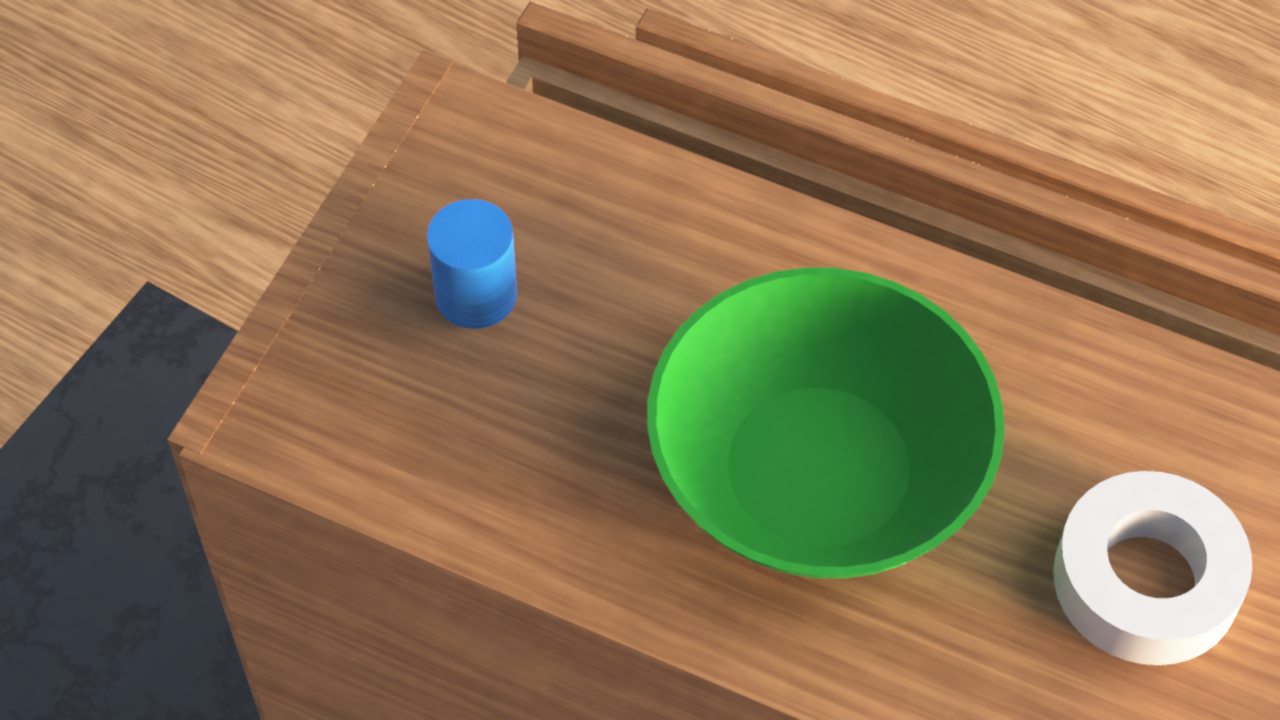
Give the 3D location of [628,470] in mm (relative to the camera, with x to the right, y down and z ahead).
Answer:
(-4, 37, 801)

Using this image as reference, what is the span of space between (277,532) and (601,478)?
4.56 inches

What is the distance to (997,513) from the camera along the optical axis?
0.793m

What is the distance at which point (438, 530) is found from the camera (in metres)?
0.789

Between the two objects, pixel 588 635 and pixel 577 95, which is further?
pixel 577 95

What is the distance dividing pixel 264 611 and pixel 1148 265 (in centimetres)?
35.2

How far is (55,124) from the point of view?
2670 mm

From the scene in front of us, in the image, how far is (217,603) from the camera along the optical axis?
1.468 m

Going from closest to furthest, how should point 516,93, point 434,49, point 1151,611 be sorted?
1. point 1151,611
2. point 516,93
3. point 434,49

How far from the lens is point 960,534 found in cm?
78.9

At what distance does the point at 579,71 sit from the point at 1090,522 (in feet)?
0.940

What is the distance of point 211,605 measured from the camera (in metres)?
1.467

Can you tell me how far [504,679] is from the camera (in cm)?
83.8

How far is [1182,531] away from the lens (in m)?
0.776

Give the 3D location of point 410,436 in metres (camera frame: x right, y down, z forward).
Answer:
(-0.078, 0.026, 0.808)

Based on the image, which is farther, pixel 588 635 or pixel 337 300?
pixel 337 300

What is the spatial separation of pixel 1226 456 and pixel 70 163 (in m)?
2.032
